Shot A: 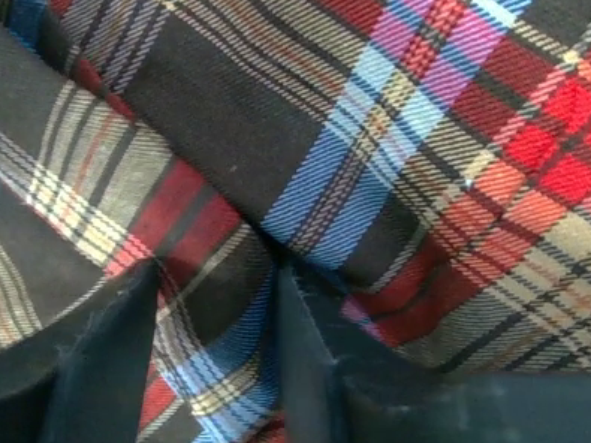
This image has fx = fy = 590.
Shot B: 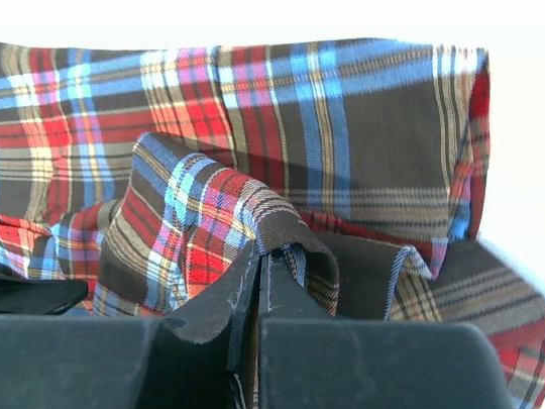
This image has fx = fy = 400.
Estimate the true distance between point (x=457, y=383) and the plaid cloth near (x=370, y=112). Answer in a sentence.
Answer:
The plaid cloth near (x=370, y=112) lies at a distance from point (x=457, y=383) of about 0.150 m.
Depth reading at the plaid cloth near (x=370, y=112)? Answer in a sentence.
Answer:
The image puts the plaid cloth near (x=370, y=112) at a depth of 0.168 m.
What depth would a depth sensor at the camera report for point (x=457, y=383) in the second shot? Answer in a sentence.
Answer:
From where the picture was taken, point (x=457, y=383) in the second shot is about 0.030 m away.
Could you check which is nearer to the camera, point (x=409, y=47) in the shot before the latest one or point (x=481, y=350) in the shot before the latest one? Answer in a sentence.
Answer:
Between point (x=481, y=350) in the shot before the latest one and point (x=409, y=47) in the shot before the latest one, the nearer to the camera turns out to be point (x=409, y=47) in the shot before the latest one.
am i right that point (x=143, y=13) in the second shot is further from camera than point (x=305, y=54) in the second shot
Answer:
Yes
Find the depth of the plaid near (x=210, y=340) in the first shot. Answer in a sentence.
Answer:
Seen from the camera, the plaid near (x=210, y=340) in the first shot lies at a depth of 0.137 m.
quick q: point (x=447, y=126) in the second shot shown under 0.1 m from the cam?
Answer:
No
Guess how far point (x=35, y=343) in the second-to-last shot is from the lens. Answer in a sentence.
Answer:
The z-distance from the camera to point (x=35, y=343) in the second-to-last shot is 0.088 m.
